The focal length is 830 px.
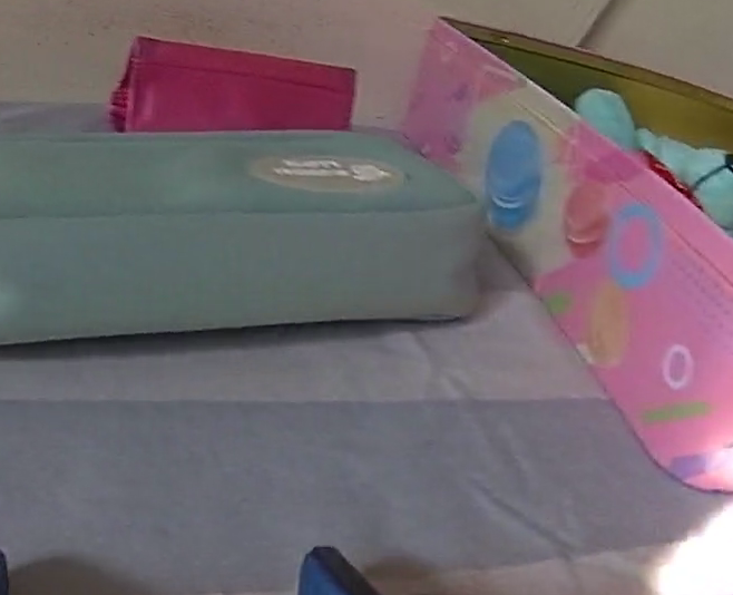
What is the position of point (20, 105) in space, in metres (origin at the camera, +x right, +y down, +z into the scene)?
(-0.159, -0.094, 0.363)

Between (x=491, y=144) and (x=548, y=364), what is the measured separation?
4.95 inches

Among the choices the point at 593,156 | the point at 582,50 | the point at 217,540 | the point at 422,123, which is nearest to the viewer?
the point at 217,540

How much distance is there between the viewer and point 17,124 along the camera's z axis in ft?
1.114

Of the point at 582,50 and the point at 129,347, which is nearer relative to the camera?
the point at 129,347

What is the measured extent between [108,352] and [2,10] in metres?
0.228

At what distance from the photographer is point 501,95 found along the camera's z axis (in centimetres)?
35.6

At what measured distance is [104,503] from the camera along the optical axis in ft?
0.570

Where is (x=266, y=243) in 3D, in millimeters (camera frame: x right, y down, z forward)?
(-27, -15, 228)

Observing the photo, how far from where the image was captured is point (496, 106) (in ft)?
1.190

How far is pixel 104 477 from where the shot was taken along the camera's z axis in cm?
18.0

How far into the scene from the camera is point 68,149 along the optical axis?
23.3cm

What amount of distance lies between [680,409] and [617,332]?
40mm

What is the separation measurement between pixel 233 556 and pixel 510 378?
123mm

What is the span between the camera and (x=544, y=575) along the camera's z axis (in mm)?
195

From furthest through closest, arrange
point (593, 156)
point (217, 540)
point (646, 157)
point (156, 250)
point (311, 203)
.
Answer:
1. point (646, 157)
2. point (593, 156)
3. point (311, 203)
4. point (156, 250)
5. point (217, 540)

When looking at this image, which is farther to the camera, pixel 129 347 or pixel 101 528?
pixel 129 347

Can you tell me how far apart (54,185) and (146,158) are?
35 millimetres

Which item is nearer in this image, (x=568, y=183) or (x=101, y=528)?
(x=101, y=528)

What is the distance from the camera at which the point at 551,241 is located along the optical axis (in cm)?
31.5

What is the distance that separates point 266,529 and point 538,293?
0.575 feet

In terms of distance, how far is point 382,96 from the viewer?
462 millimetres

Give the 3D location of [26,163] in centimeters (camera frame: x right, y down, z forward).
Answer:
(-9.4, -3.9, 21.8)
